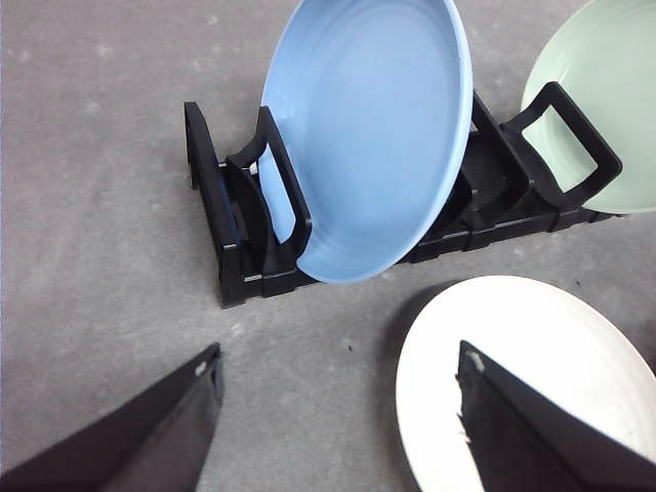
In camera coordinates, point (94,267) has a depth of 0.33 m.
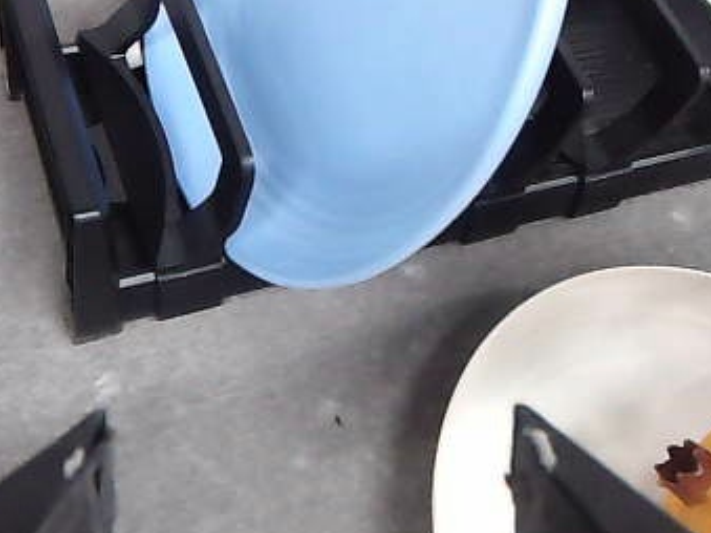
In camera coordinates, point (672,364) has a depth of 0.38 m.
